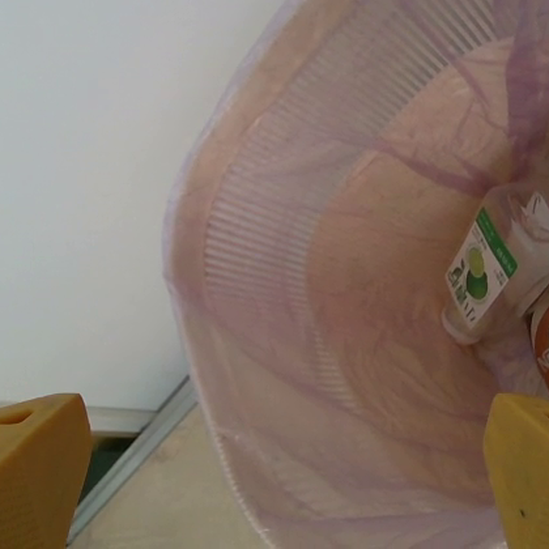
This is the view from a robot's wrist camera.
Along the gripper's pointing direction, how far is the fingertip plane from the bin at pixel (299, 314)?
0.204 m.
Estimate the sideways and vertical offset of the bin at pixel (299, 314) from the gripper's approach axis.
Right by 0.008 m and down by 0.124 m.
